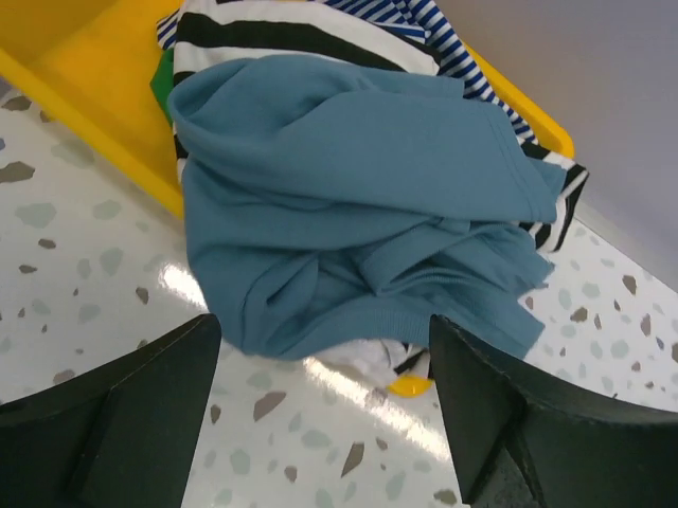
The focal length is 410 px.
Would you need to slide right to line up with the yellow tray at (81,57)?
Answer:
no
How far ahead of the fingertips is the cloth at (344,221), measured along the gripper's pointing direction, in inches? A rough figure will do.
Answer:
4
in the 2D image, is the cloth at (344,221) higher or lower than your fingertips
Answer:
higher
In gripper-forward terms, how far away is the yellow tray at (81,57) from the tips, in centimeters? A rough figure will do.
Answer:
24
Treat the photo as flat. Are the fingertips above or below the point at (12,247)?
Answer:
below
